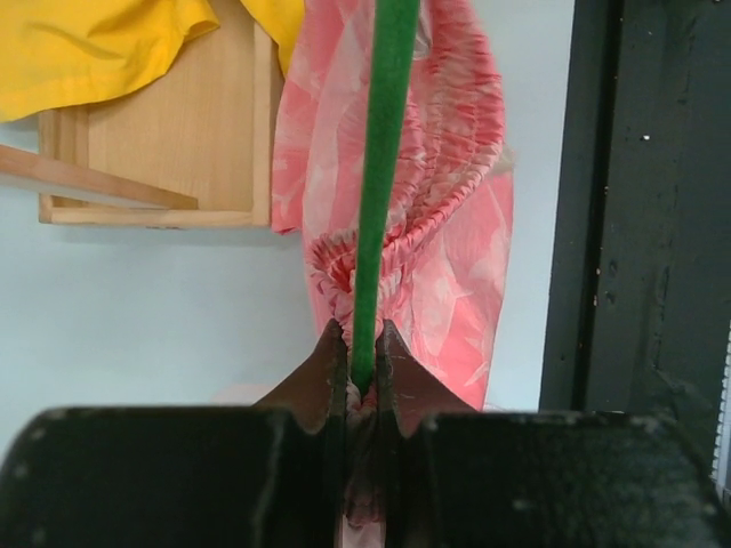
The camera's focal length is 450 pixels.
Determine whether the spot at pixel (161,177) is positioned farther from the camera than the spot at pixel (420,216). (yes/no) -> Yes
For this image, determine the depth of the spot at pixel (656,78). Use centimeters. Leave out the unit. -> 40.4
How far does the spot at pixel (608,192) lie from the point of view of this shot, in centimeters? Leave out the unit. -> 41.5
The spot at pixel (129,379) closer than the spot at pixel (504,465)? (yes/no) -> No
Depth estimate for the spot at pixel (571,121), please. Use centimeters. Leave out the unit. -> 42.2
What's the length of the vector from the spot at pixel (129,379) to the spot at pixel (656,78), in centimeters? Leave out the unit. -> 60.7
